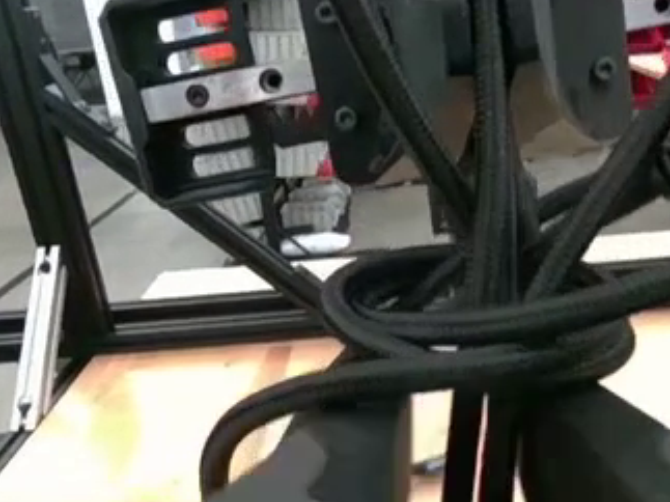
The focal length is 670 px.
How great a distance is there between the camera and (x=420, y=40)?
0.380ft

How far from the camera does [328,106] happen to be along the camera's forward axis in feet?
0.53

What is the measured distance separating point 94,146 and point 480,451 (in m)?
0.51

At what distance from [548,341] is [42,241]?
1.839 feet

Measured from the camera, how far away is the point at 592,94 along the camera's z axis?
0.15 metres

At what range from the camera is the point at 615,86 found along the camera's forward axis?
0.15 m

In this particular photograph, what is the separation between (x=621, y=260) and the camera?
618mm

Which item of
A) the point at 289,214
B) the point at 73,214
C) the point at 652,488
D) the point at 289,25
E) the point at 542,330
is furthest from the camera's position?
the point at 289,214

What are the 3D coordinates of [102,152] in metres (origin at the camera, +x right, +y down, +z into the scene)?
(-0.181, -0.078, 0.542)

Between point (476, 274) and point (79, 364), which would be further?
point (79, 364)

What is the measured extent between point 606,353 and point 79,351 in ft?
1.92

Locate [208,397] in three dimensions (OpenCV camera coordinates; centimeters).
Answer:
(-9.6, 11.2, 52.3)

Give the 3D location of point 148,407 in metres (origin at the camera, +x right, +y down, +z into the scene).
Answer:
(-0.140, 0.118, 0.519)

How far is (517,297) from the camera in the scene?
94 millimetres

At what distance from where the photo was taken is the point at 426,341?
8.8cm

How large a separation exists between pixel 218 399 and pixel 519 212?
1.480 ft

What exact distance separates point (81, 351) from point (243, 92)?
48.5 centimetres

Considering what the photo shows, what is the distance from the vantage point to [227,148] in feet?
0.61

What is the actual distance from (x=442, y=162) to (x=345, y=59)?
6.1 cm

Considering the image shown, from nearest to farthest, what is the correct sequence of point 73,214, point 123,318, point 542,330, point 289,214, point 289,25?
point 542,330, point 289,25, point 73,214, point 123,318, point 289,214

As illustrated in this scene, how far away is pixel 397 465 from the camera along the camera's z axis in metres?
0.08

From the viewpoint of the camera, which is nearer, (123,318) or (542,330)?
(542,330)

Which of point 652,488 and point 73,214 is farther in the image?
point 73,214
